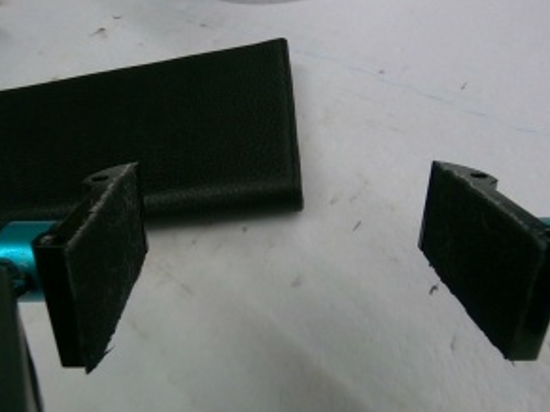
What depth would a depth sensor at the camera report for the wallet located at (123,135)? Tell me briefly. It's roughly 18 centimeters from the lens.
How far is the wallet located at (123,135) located from the point at (412,10)? Tell me briefly. roughly 17 centimeters
How far is it from the point at (424,163) over to the point at (509,223)? Tell me briefly. 9 centimeters or so.
